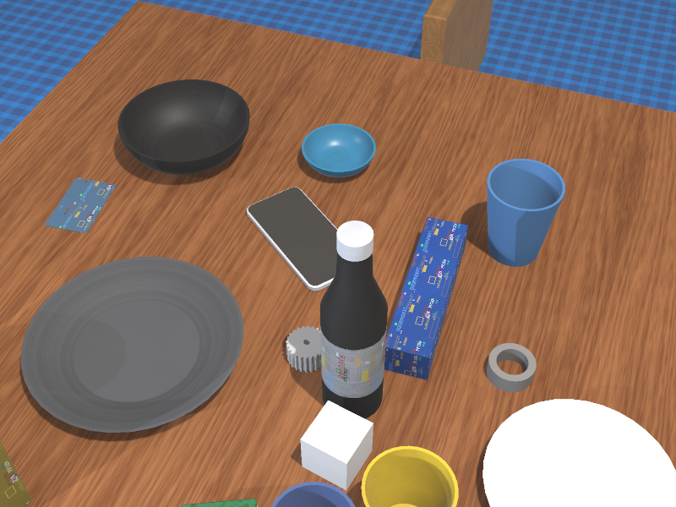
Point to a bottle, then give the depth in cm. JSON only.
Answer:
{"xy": [353, 325], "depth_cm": 76.1}

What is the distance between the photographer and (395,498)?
797mm

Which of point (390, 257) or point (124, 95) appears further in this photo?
point (124, 95)

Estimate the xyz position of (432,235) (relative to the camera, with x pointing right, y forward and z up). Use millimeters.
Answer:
(104, 984, 20)

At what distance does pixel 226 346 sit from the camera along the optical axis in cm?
90.6

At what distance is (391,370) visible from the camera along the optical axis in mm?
904

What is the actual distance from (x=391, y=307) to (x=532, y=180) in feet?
0.70

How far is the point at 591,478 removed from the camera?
0.82 meters

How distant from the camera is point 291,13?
2.72m

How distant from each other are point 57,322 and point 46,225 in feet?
0.55

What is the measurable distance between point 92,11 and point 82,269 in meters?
1.95

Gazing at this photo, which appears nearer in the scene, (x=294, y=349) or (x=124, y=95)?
(x=294, y=349)

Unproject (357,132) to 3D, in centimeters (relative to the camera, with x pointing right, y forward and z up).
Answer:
(2.5, 113.0, 15.4)

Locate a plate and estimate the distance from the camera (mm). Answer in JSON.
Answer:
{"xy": [132, 344], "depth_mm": 925}

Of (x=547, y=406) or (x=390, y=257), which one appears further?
(x=390, y=257)

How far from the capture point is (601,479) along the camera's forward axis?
0.82 meters

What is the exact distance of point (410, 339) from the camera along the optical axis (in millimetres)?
885

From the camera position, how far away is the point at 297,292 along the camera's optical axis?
97.8 centimetres

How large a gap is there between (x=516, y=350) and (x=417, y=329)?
4.07 inches
